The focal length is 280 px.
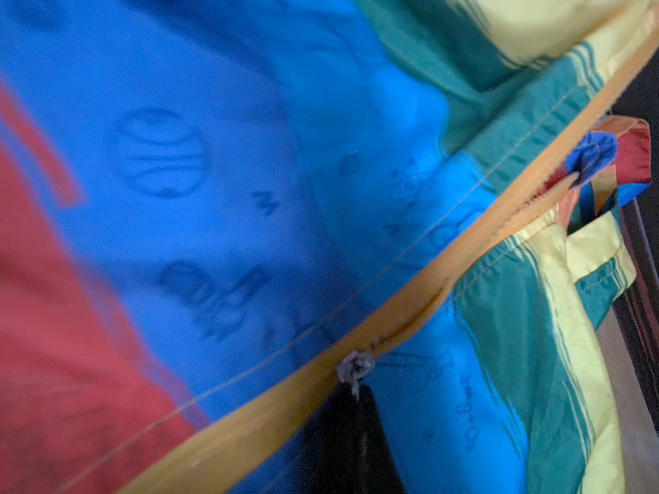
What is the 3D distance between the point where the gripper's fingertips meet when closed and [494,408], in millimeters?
84

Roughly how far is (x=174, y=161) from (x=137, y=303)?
1.34 inches

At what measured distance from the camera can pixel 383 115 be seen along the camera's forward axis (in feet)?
0.34

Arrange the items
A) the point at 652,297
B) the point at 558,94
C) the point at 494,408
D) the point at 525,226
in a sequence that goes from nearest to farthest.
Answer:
the point at 558,94 < the point at 494,408 < the point at 525,226 < the point at 652,297

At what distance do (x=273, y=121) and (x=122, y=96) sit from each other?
0.120 feet

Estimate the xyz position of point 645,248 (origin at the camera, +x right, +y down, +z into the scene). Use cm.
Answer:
(36.3, 0.2, 30.2)

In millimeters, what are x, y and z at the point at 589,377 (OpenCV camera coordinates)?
(163, 76, 167)

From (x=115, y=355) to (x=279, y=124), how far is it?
71 millimetres

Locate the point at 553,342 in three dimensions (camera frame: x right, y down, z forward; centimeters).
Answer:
(13.2, 5.2, 15.7)

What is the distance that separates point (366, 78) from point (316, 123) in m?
0.03

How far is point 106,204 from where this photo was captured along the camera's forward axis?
0.07m

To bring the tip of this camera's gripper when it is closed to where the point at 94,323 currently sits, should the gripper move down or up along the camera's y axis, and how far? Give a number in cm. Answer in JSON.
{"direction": "up", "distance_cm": 3.4}

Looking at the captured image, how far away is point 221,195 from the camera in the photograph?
7.8 cm

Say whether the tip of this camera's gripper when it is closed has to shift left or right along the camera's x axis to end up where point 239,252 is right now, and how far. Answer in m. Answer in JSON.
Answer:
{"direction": "left", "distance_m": 0.030}

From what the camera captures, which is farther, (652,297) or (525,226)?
(652,297)

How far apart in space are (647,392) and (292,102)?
0.61 metres

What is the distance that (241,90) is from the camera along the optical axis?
0.261 feet

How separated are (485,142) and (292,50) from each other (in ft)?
0.26

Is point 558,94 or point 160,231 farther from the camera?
point 558,94

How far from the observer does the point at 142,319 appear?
0.07 m

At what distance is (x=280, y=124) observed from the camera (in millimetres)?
86

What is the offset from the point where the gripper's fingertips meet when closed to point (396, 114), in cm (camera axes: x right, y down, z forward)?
(2.1, -9.7, 0.9)

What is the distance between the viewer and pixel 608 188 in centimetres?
24.1

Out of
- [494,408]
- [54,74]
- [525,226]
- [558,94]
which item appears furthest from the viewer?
[525,226]

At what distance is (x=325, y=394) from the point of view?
0.10m

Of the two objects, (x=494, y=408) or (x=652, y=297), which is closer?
(x=494, y=408)

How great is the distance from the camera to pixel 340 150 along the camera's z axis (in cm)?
9.6
